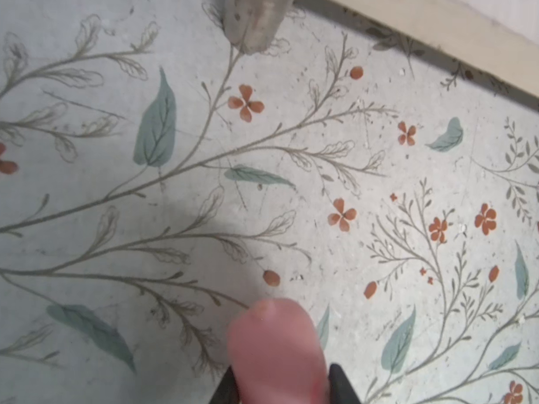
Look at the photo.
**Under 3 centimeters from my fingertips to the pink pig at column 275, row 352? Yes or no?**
Yes.

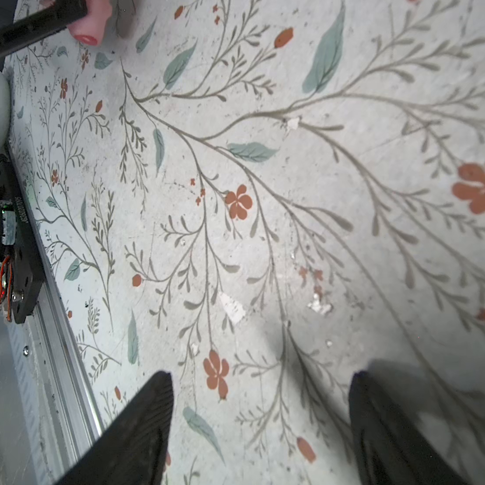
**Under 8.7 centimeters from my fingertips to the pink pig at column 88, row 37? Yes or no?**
No.

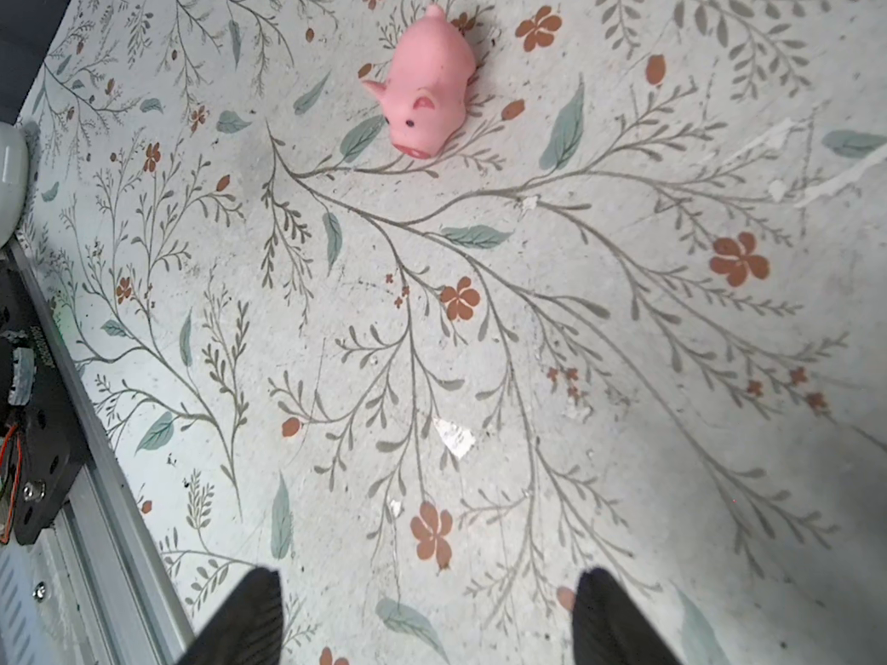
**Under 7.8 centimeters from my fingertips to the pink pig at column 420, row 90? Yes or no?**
No.

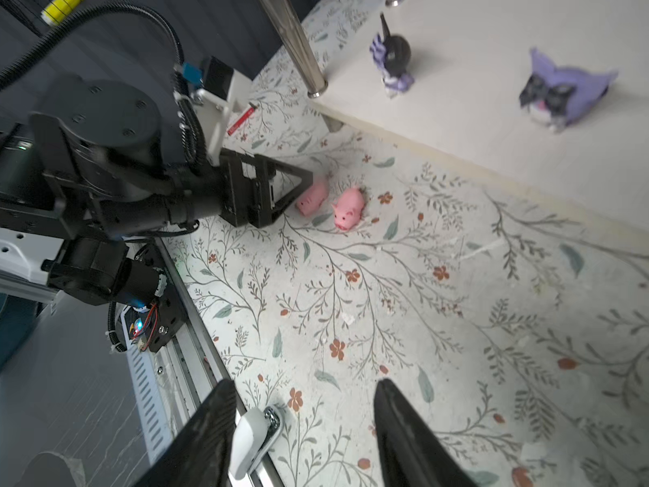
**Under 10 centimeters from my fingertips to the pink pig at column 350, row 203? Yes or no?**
No.

